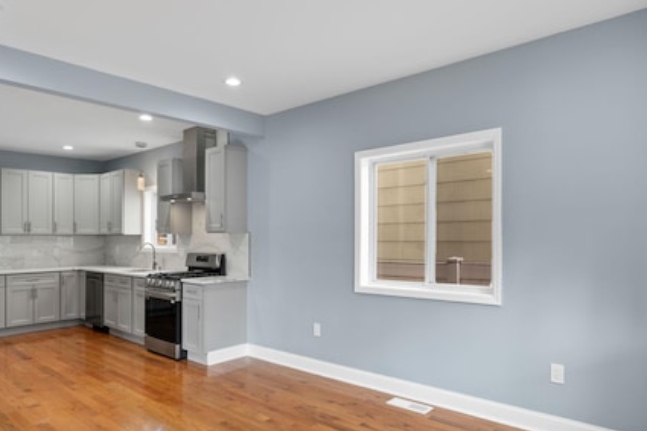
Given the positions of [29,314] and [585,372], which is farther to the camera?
[29,314]

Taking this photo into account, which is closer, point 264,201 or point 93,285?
point 264,201

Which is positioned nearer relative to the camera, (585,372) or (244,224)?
(585,372)

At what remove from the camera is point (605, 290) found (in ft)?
9.38

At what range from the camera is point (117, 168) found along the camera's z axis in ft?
25.2

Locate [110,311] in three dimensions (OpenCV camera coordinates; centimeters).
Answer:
(-290, 131, 624)

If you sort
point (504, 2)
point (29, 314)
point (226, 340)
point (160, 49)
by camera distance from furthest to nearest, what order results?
1. point (29, 314)
2. point (226, 340)
3. point (160, 49)
4. point (504, 2)

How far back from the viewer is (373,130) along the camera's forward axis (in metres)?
4.13

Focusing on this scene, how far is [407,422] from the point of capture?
327 centimetres

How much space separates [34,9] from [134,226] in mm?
4535

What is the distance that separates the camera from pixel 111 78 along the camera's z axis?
12.6 feet

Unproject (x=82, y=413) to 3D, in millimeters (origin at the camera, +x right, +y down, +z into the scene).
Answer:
(-1816, 1497, 3423)

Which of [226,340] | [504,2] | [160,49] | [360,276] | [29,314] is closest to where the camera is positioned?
[504,2]

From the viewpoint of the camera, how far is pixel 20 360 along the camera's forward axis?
196 inches

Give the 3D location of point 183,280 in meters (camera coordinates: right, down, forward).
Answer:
(-1.51, 0.71, 4.97)

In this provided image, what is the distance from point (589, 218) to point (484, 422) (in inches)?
61.9

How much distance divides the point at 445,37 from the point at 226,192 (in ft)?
9.33

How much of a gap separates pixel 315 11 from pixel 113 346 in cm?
474

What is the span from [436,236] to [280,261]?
172 centimetres

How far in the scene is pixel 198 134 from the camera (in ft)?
18.3

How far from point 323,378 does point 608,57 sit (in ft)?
11.0

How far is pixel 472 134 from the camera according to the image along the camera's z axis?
3485 millimetres

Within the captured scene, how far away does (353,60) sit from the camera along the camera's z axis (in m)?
3.58
